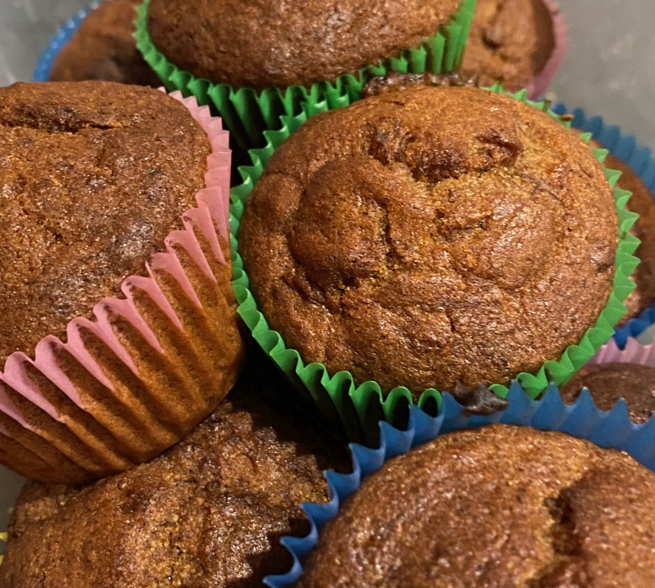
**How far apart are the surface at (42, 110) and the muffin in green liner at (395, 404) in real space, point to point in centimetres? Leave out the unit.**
8

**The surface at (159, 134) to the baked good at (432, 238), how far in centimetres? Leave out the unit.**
5

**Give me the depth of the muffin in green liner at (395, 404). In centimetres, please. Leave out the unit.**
16

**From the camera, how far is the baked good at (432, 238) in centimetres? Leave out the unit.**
15

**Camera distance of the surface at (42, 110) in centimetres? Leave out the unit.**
16

